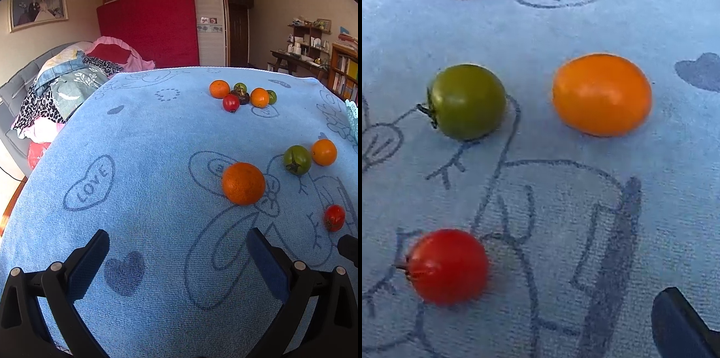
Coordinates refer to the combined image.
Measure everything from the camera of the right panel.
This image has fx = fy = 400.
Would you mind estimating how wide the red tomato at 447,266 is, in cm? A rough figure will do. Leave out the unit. 3
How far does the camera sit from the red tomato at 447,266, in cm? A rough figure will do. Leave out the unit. 13
